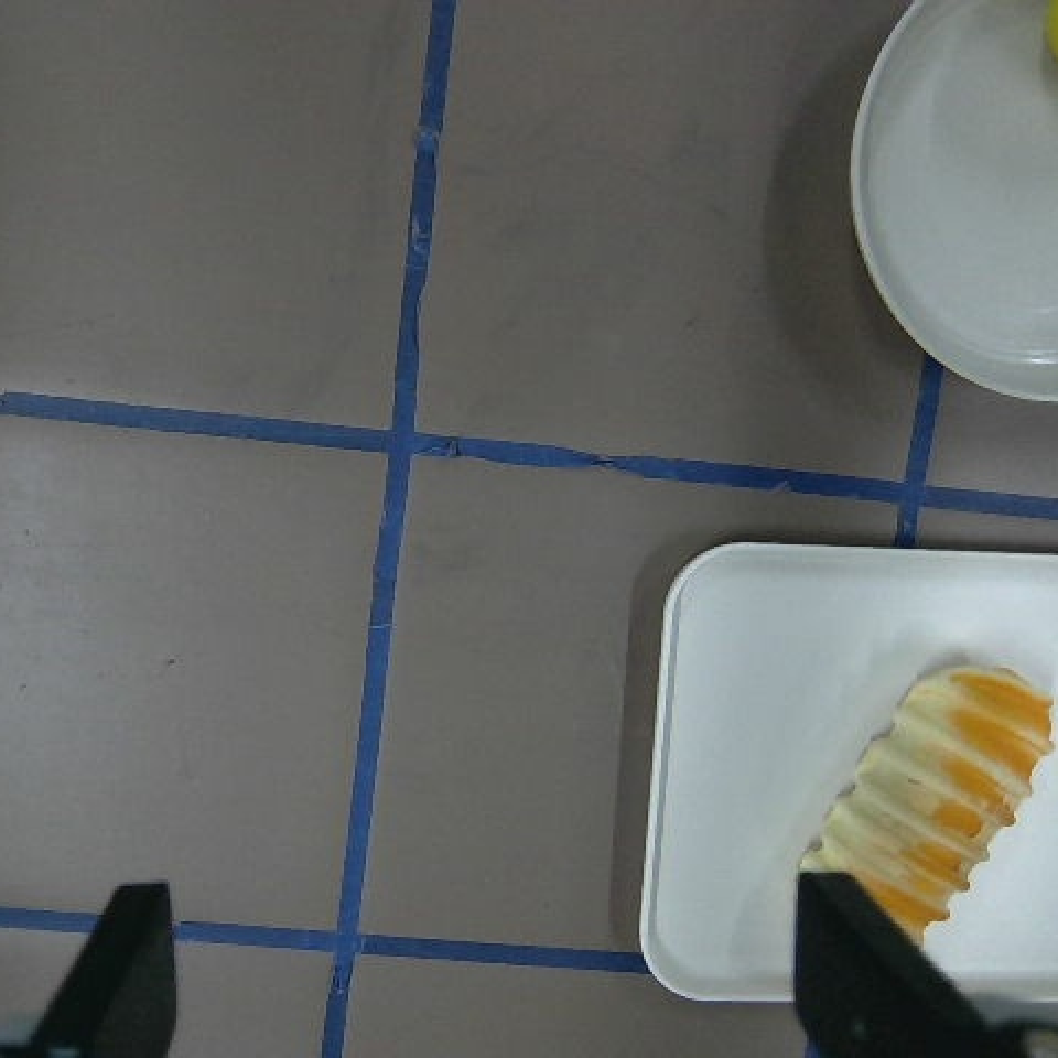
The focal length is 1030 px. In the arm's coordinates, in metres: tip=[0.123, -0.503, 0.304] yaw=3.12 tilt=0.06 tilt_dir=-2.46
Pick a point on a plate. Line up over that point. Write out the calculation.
Plate: pixel (796, 649)
Spot straight below the gripper: (396, 608)
Gap right in the picture: about 0.188 m
Gap up in the picture: about -0.025 m
Picture right, in the arm's axes = (cos(yaw), sin(yaw)) = (cos(3.12), sin(3.12)) = (-1.000, 0.022)
Picture up, in the arm's axes = (-sin(yaw), cos(yaw)) = (-0.022, -1.000)
Move = gap right * picture right + gap up * picture up = 0.188 * (-1.000, 0.022) + (-0.025) * (-0.022, -1.000) = (-0.187, 0.029) m
Target = tip + move = (0.123, -0.503) + (-0.187, 0.029) = (-0.064, -0.474) m
Length of the move = sqrt((-0.187)^2 + 0.029^2) = 0.189 m
Lined up before moving (within 0.02 m)? 0.189 >= 0.02, so no
